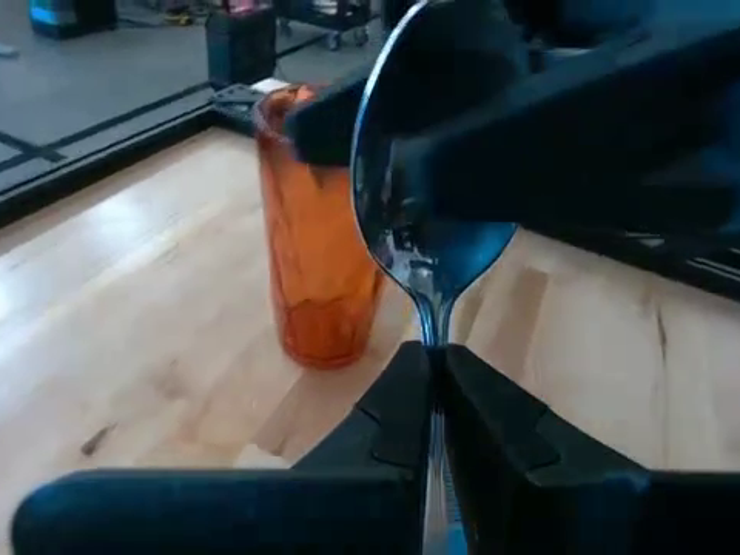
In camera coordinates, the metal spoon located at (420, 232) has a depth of 10.1 centimetres.
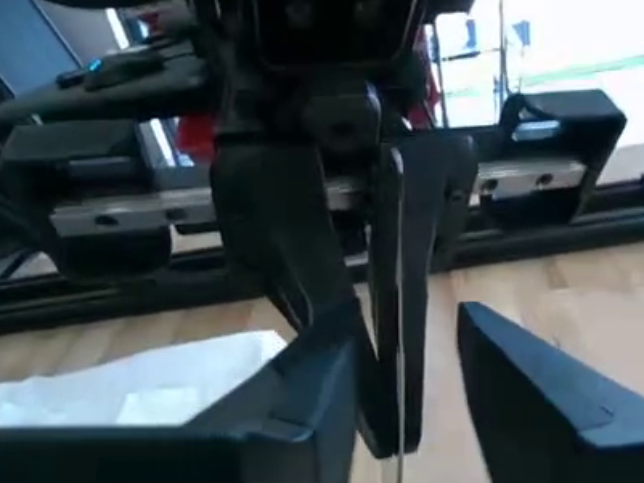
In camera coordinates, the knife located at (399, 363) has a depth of 11.8 centimetres.
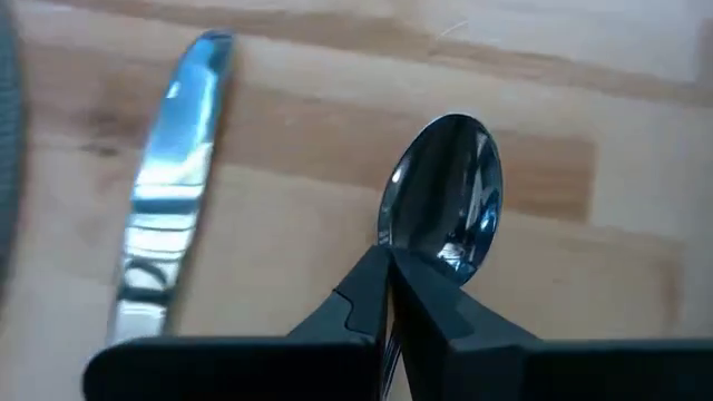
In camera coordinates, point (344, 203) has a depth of 11.1 centimetres.
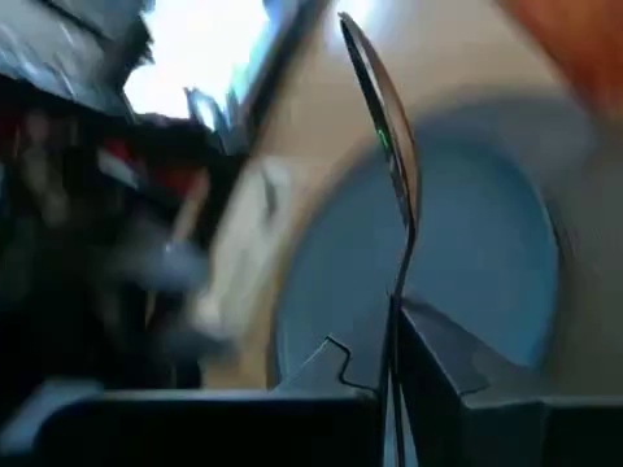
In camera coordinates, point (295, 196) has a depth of 53.3 centimetres.
